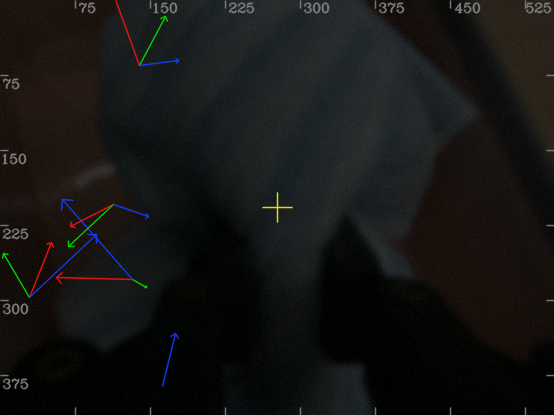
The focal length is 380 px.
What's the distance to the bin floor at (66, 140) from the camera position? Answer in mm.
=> approx. 185 millimeters
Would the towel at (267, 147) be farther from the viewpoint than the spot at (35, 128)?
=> no
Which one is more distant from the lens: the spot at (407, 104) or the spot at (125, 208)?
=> the spot at (125, 208)
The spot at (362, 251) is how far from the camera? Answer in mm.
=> approx. 82 millimeters
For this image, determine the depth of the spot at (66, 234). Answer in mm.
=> approx. 174 millimeters
